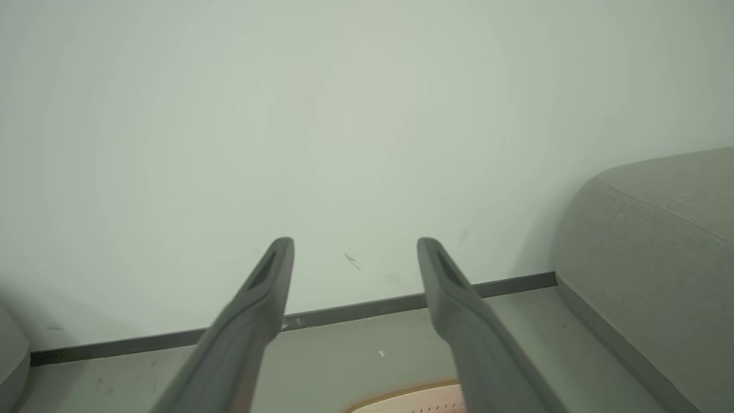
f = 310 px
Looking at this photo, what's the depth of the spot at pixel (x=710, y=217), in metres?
0.408 m or so.
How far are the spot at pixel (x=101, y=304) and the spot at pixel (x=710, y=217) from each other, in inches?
Around 45.3 in.
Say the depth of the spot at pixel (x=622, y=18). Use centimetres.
54.3 cm from the camera.
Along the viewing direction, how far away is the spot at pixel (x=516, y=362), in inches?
It's about 2.4 in away.
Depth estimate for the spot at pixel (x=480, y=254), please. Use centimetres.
It's 75.0 cm away.
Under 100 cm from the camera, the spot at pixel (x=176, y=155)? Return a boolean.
true
